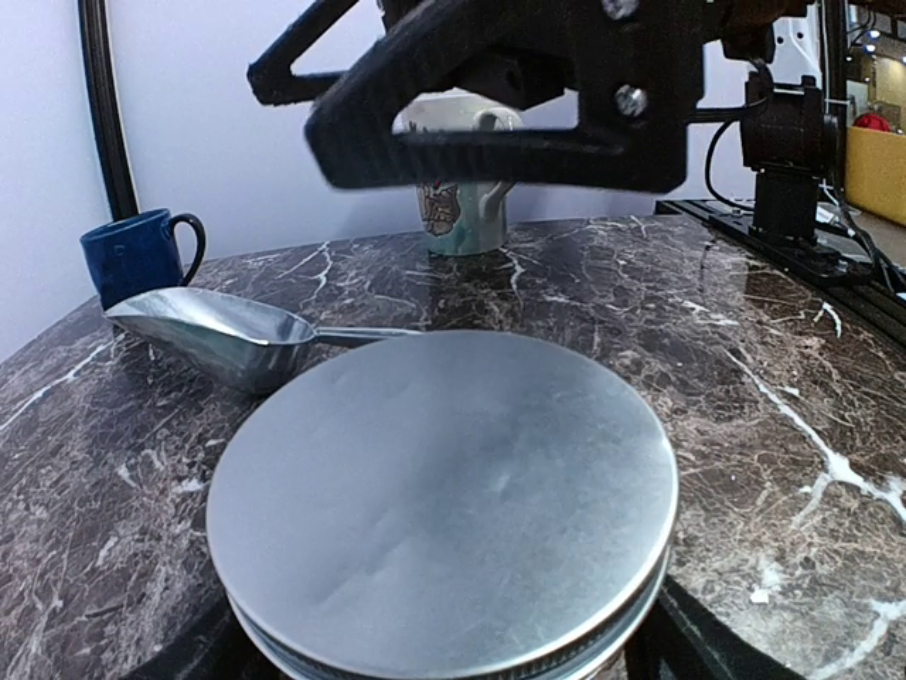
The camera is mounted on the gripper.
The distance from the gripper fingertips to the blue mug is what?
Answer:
The blue mug is 0.391 metres away.
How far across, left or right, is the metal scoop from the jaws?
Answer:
Estimate: 0.092 metres to the left.
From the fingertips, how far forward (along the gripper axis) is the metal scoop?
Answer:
The metal scoop: 0.130 metres.
